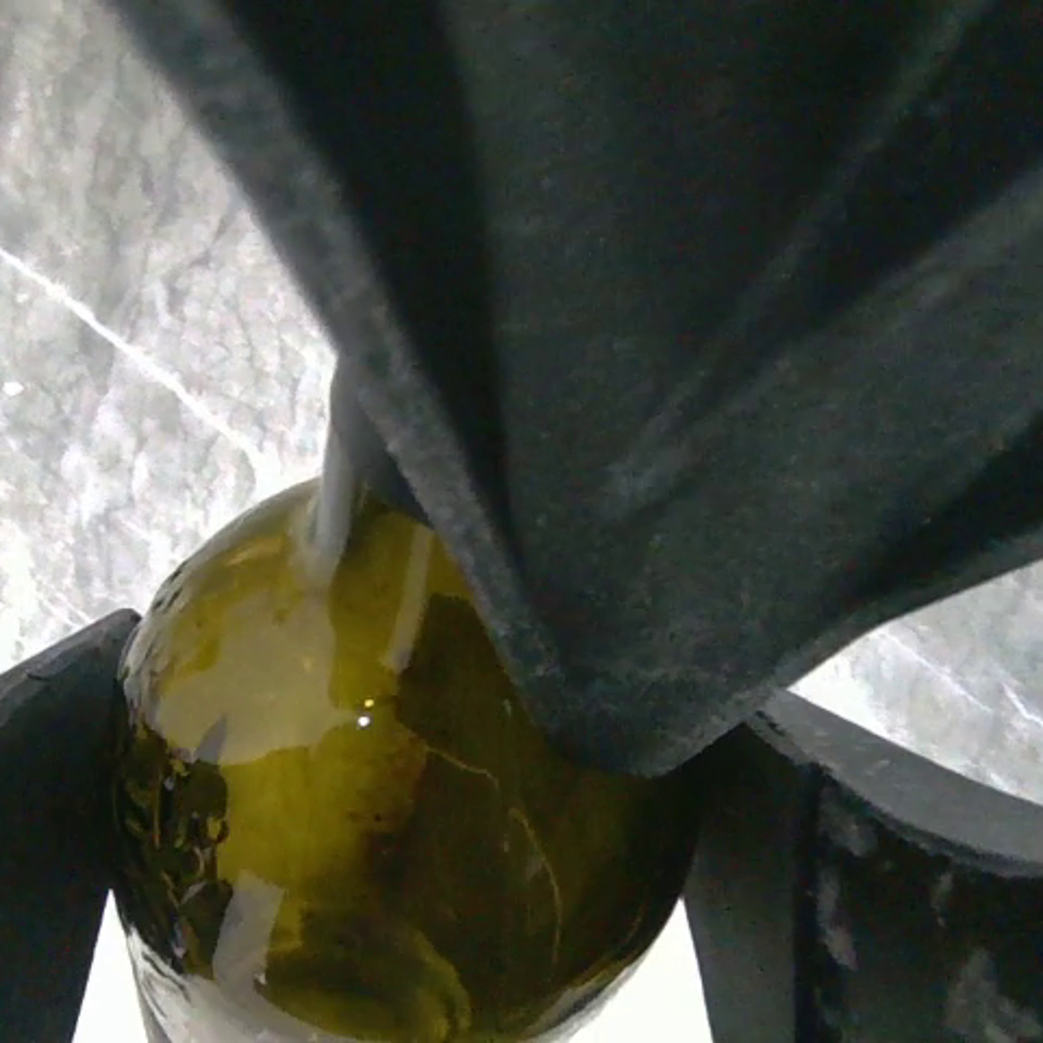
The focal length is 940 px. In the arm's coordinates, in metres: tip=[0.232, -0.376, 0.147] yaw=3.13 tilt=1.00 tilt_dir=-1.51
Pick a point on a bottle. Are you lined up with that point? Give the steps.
Bottle: at (400, 881)
Spot straight below the gripper: (402, 637)
Error right in the picture ≈ 0.009 m
Error up in the picture ≈ -0.023 m
Picture right, in the arm's axes = (cos(yaw), sin(yaw)) = (cos(3.13), sin(3.13)) = (-1.000, 0.012)
Picture up, in the arm's axes = (-sin(yaw), cos(yaw)) = (-0.012, -1.000)
Move = error right × picture right + error up × picture up = 0.009 × (-1.000, 0.012) + (-0.023) × (-0.012, -1.000) = (-0.009, 0.023) m
Goal = tip + move = (0.232, -0.376) + (-0.009, 0.023) = (0.223, -0.353) m
Distance to move = √((-0.009)² + 0.023²) = 0.025 m
Lined up (within 0.02 m)? 0.025 ≥ 0.02, so no
